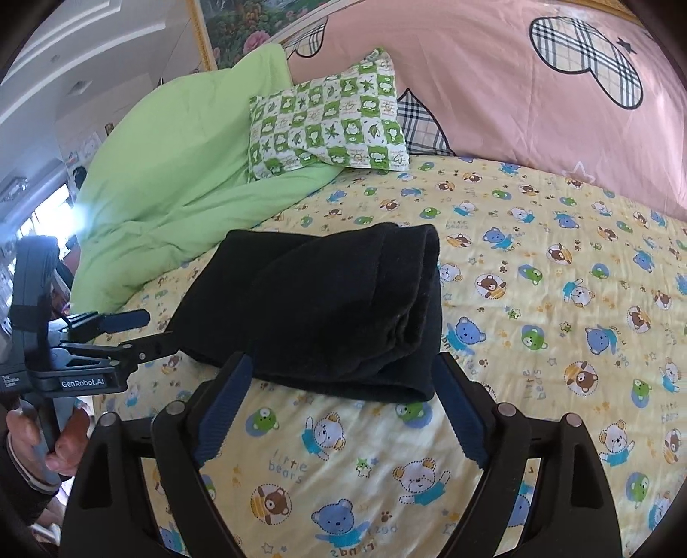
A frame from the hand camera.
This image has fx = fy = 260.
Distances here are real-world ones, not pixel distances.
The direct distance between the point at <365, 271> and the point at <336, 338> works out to two inches.
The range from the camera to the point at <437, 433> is six inches.
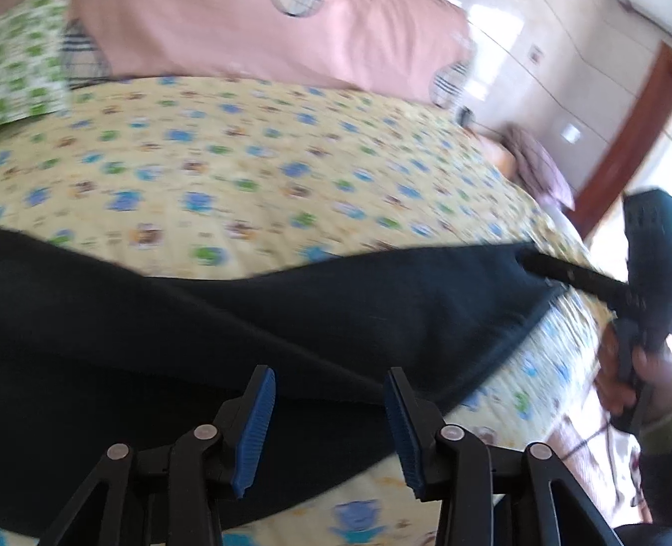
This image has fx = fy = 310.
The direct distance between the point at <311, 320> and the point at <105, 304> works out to five inches.
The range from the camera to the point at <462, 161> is twenty-four inches.
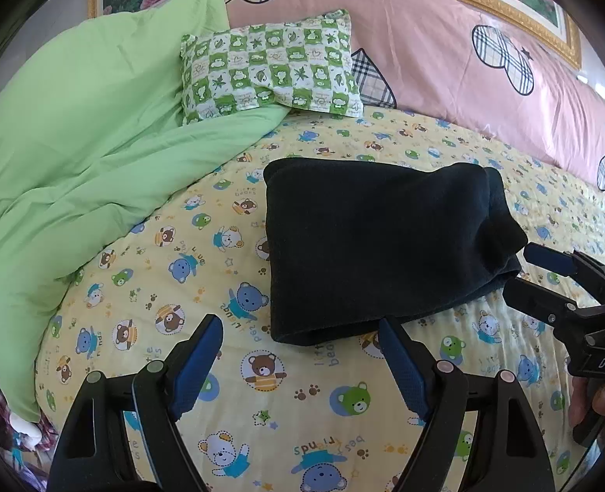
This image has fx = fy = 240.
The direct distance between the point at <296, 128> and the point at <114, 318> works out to seventeen inches.
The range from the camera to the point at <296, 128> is seventeen inches.
